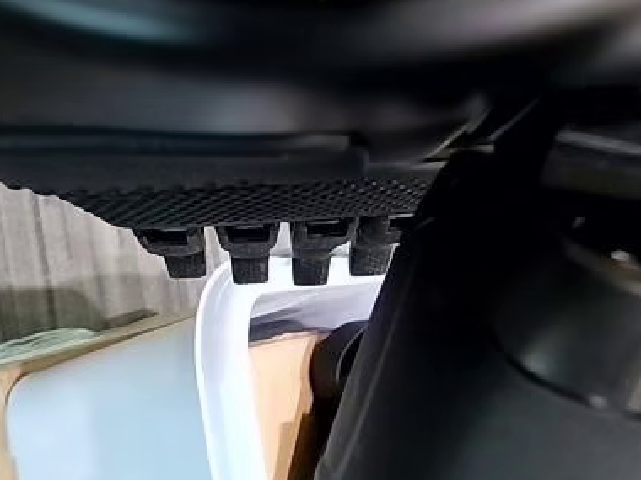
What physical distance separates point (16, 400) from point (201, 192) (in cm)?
50.6

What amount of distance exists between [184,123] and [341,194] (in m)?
0.032

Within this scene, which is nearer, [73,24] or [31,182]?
[73,24]

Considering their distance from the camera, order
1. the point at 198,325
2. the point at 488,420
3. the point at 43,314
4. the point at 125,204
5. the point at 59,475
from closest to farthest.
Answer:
1. the point at 488,420
2. the point at 125,204
3. the point at 198,325
4. the point at 59,475
5. the point at 43,314

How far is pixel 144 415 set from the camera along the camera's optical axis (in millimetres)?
372

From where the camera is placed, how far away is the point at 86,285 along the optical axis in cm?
77.2

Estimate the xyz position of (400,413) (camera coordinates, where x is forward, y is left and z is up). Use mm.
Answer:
(80, -12, -27)

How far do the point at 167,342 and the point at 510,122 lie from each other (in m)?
0.335

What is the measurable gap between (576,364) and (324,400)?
0.470 meters

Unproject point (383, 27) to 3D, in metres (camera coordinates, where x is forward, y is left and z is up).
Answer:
(0.053, -0.006, 0.021)

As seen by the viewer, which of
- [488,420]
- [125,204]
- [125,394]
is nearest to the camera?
[488,420]

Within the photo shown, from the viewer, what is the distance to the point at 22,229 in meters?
0.688

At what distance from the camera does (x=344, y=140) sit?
0.213 feet

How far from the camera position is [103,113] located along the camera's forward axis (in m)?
0.061

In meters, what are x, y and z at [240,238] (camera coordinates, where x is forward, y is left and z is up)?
(0.132, 0.021, 0.000)

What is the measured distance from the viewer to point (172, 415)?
353 mm

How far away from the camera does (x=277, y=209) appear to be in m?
0.095

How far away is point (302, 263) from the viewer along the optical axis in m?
0.153

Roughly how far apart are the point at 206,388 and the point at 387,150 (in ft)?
0.925

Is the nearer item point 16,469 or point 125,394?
point 125,394

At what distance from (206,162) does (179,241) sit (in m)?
0.065

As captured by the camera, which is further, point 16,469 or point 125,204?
point 16,469

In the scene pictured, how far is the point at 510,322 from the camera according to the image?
0.224ft
